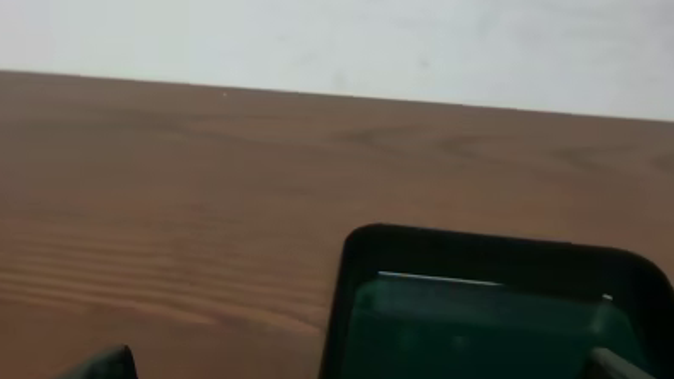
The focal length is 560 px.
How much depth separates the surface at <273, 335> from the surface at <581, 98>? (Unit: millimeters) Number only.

268

